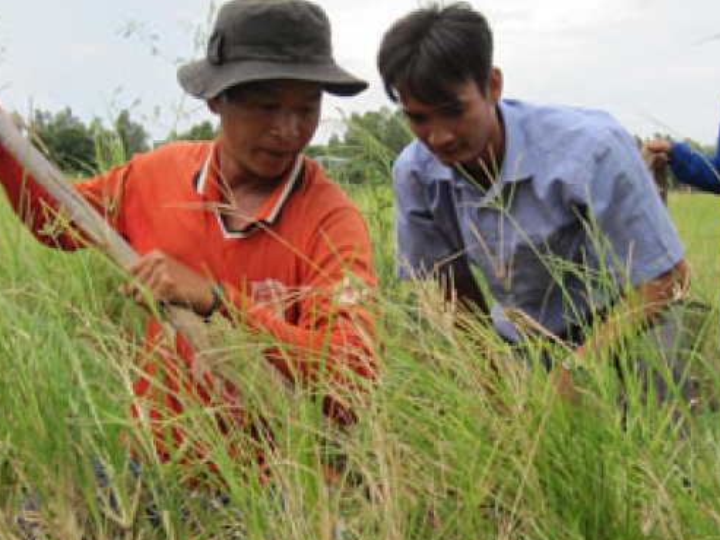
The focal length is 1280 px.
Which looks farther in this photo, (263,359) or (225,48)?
(225,48)

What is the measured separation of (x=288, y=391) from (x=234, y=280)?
40 centimetres

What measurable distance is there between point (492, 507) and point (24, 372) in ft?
2.55

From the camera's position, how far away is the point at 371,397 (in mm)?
1978

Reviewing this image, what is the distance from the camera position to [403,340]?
2.09 metres

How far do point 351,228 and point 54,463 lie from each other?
29.7 inches

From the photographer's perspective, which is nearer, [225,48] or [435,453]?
[435,453]

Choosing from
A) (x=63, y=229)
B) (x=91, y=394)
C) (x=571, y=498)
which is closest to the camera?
(x=571, y=498)

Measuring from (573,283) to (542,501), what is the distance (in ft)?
4.09

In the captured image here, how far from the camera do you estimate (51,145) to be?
366 cm

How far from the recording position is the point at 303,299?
240 cm

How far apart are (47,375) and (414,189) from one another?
3.92 feet

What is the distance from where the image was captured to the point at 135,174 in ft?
9.08

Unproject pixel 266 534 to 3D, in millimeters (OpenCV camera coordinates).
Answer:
(-144, 408, 1967)

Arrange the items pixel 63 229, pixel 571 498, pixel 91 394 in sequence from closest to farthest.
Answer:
pixel 571 498 → pixel 91 394 → pixel 63 229

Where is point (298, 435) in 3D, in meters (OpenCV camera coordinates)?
(-0.10, 0.27, 2.08)

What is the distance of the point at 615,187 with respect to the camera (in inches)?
110

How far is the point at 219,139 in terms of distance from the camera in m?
2.67

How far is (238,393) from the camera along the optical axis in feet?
7.34

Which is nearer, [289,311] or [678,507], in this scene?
[678,507]

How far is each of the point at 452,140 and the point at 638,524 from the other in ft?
3.69

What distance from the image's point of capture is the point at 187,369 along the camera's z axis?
2374 millimetres

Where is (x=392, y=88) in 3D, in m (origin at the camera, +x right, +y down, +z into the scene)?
(0.07, -0.39, 2.73)
